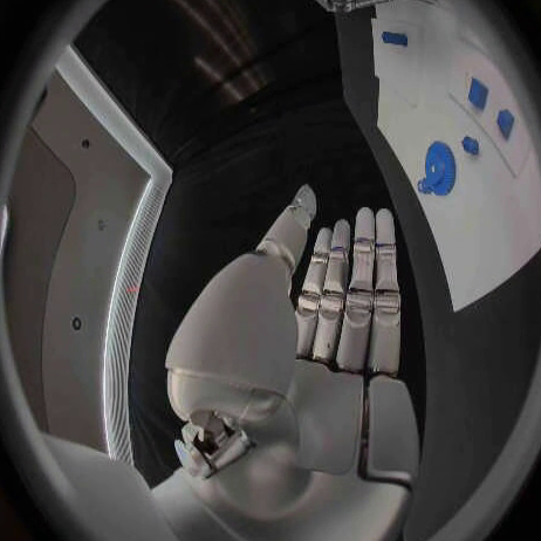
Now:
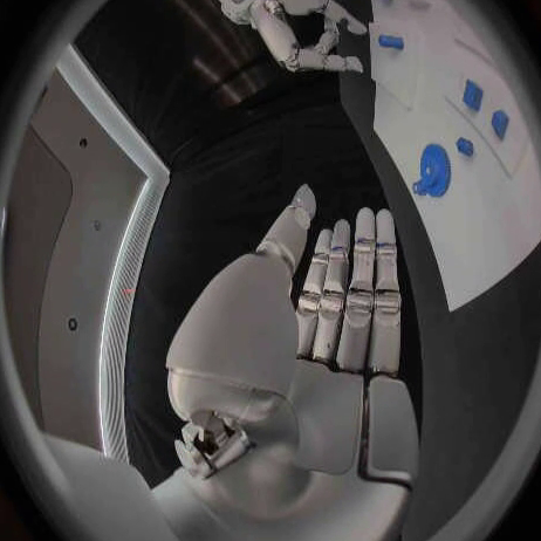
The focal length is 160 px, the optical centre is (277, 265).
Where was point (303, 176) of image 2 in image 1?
[304, 175]
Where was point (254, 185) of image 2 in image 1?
[257, 184]
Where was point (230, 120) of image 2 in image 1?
[231, 118]
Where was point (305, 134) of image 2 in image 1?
[307, 131]
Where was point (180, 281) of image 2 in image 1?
[183, 280]
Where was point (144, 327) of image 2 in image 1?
[147, 326]
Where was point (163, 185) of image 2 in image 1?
[166, 184]
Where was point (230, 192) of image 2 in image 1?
[232, 191]
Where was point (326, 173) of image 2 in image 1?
[328, 171]
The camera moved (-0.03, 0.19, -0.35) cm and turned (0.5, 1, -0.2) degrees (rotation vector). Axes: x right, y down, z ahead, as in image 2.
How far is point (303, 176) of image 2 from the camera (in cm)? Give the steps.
In image 1: (304, 175)
Lens distortion: too large to triangulate
Depth ~ 84.4 cm
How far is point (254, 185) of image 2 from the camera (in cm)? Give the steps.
In image 1: (257, 184)
Lens distortion: too large to triangulate
Depth ~ 93.0 cm
